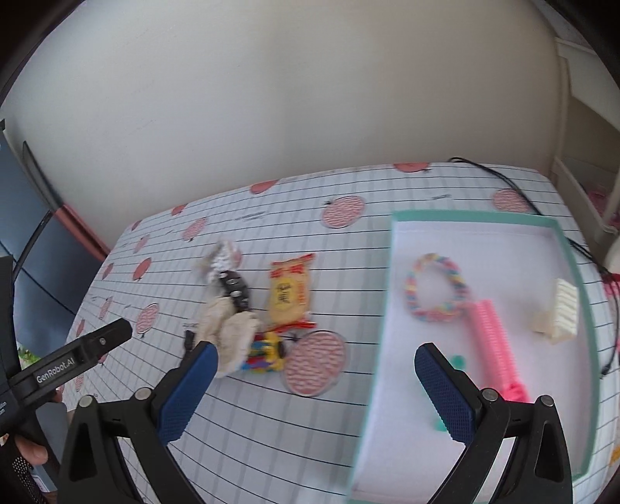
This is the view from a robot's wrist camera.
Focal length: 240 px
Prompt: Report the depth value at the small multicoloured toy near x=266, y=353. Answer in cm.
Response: 20.7 cm

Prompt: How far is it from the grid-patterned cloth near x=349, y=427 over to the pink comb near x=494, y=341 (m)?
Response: 0.142 m

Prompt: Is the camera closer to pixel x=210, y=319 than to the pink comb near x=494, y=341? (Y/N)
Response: N

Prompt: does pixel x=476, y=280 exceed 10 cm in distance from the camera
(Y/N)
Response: Y

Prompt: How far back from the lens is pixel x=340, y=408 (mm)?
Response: 186 mm

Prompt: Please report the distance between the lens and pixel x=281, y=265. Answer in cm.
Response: 27.7 cm

